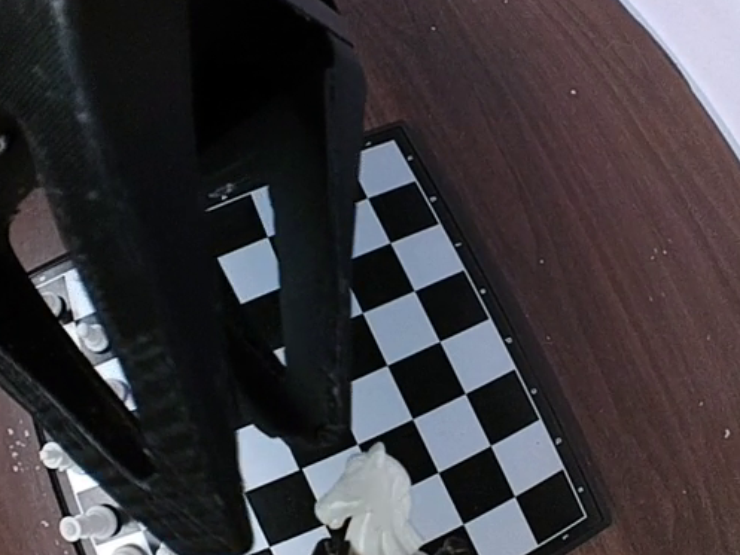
Prompt: Depth check: is the spot at pixel (307, 273) in front of the spot at pixel (651, 222) from the camera's point of view? Answer in JSON.
Response: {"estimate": true}

Prompt: Please report the distance between the lens and the spot at pixel (361, 467). Use centimeters. Answer in JSON.
Response: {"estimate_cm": 8.7}

Prompt: From this vantage point, how far off is the spot at pixel (669, 545)? Use centimeters. Answer in JSON.
Response: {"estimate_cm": 25.0}

Prompt: dist the spot at pixel (152, 517) to the spot at pixel (602, 366)? Use centimeters. Answer in JSON.
Response: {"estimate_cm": 28.7}

Prompt: Find the depth of the spot at pixel (152, 517). Use centimeters. Answer in JSON.
Response: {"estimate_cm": 6.2}

